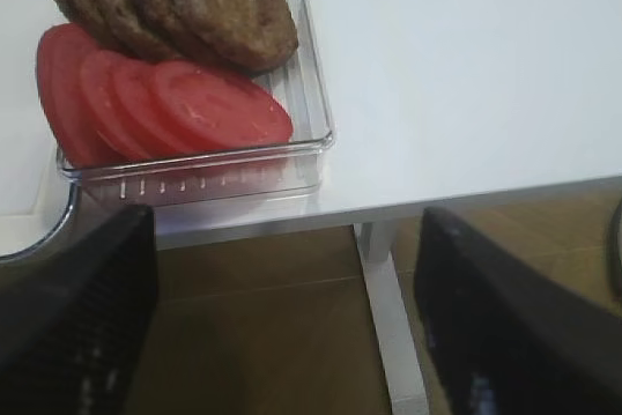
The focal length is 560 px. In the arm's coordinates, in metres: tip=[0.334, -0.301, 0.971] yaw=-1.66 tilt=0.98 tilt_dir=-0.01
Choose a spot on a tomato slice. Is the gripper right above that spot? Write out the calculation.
Tomato slice: at (217, 109)
Going straight down, the gripper lands at: (322, 385)
Offset right in the picture ~ -0.050 m
Offset up in the picture ~ 0.129 m
Picture right, in the arm's axes = (cos(yaw), sin(yaw)) = (cos(-1.66), sin(-1.66)) = (-0.089, -0.996)
Picture up, in the arm's axes = (-sin(yaw), cos(yaw)) = (0.996, -0.089)
Move = offset right * picture right + offset up * picture up = -0.050 * (-0.089, -0.996) + 0.129 * (0.996, -0.089) = (0.133, 0.038) m
Target = tip + move = (0.334, -0.301) + (0.133, 0.038) = (0.467, -0.263) m
Length of the move = sqrt(0.133**2 + 0.038**2) = 0.138 m
Lined up (within 0.02 m)? 0.138 >= 0.02, so no
